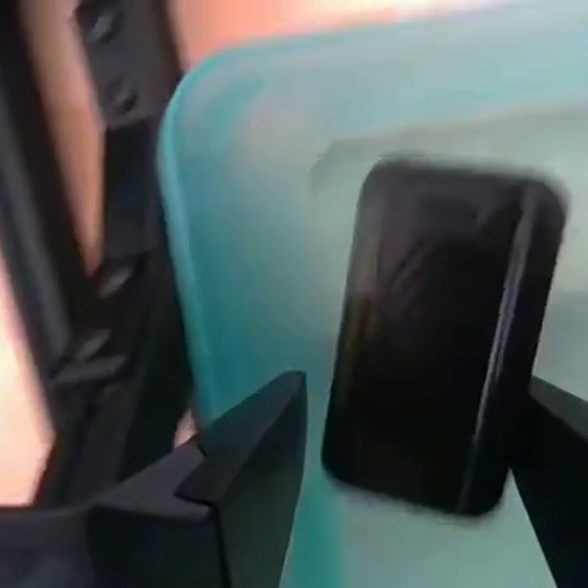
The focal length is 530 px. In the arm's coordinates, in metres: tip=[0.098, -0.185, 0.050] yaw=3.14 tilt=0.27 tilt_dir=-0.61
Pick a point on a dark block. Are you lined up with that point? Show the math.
Dark block: pixel (440, 334)
Spot straight below the gripper: (399, 391)
Offset right in the image ~ 0.010 m
Offset up in the image ~ 0.018 m
Image right, in the arm's axes = (cos(yaw), sin(yaw)) = (cos(3.14), sin(3.14)) = (-1.000, 0.002)
Image up, in the arm's axes = (-sin(yaw), cos(yaw)) = (-0.002, -1.000)
Move = offset right * image right + offset up * image up = 0.010 * (-1.000, 0.002) + 0.018 * (-0.002, -1.000) = (-0.010, -0.018) m
New position = tip + move = (0.098, -0.185) + (-0.010, -0.018) = (0.088, -0.203) m
Length of the move = sqrt((-0.010)**2 + (-0.018)**2) = 0.021 m
Lined up (within 0.02 m)? 0.021 >= 0.02, so no
